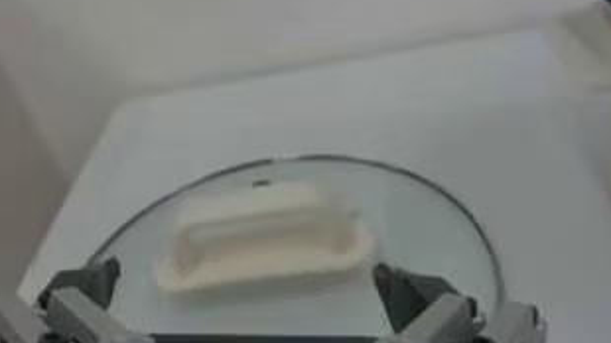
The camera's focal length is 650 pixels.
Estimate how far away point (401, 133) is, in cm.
53.2
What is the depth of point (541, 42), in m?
0.607
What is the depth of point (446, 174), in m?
0.471
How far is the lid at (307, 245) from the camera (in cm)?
46.0
